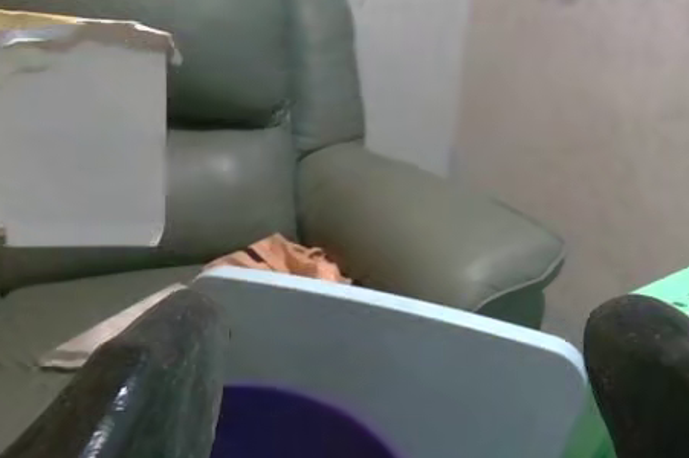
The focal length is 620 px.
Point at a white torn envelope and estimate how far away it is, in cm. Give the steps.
Pixel: (35, 110)
Edge pixels: (14, 245), (30, 15)
Size in pixels = sqrt((30 - 14)^2 + (245 - 15)^2) = 231 px
Physical size ≈ 11.0 cm
Distance from the camera = focal length * physical size / size in pixels = 620 * 11.0 / 231 = 29.5 cm
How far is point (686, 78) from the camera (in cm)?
96.8
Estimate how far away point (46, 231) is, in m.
0.316
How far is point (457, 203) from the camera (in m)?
0.947
